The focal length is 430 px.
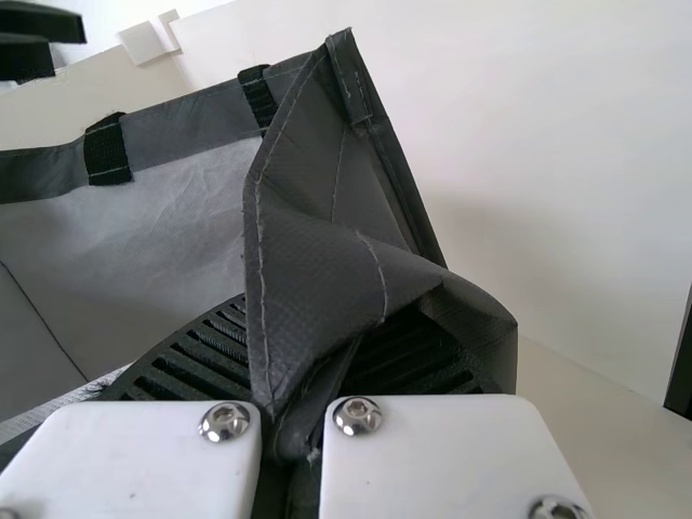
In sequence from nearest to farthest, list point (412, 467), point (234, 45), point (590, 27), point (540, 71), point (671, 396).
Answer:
point (412, 467), point (590, 27), point (540, 71), point (671, 396), point (234, 45)

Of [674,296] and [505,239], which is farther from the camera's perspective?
[505,239]

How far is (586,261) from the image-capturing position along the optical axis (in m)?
0.358

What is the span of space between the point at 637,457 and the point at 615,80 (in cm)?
31.2

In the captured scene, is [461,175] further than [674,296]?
Yes

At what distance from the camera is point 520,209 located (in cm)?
38.0

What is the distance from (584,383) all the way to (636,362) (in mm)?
58

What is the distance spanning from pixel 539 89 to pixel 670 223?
12.8 cm

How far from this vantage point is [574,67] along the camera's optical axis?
0.892 ft

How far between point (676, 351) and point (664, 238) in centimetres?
11.3

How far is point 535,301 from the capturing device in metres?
0.438

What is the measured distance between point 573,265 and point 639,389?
14.4cm

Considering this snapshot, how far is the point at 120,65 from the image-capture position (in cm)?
78.5

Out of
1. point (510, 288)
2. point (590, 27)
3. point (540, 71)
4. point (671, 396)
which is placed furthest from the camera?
point (510, 288)

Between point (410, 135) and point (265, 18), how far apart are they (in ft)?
0.817

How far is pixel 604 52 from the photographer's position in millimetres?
253

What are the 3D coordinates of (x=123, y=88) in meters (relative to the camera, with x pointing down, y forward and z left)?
(-0.322, 0.792, 0.420)

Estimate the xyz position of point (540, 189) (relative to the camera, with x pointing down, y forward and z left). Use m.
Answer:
(-0.057, 0.350, -0.160)

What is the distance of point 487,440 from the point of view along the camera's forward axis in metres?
0.062

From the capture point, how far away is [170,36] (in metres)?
0.748

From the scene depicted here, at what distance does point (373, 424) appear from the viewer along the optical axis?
64 millimetres

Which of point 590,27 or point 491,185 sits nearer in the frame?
point 590,27

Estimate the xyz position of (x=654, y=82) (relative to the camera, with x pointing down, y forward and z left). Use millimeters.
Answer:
(-102, 243, -178)
